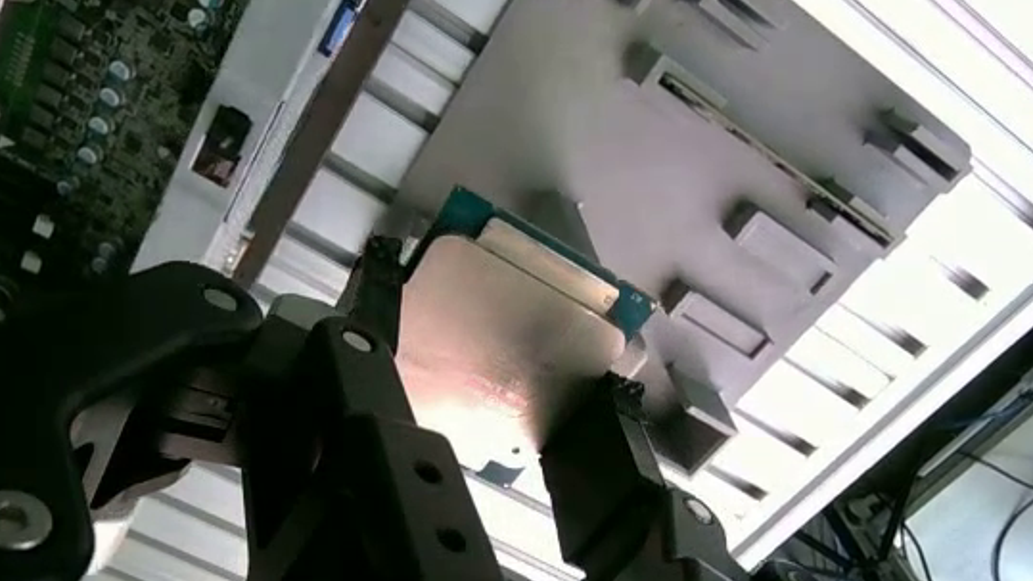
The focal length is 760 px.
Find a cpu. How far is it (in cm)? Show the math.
Pixel: (503, 357)
Endpoints: (403, 287), (582, 397)
Apparent size = √((582 - 403)² + (397 - 287)²) = 210 px
True size ≈ 4.1 cm
Distance = focal length × true size / apparent size = 760 × 4.1 / 210 = 14.8 cm
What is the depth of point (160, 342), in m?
0.093
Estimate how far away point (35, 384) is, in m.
0.078
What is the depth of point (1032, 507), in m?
1.370
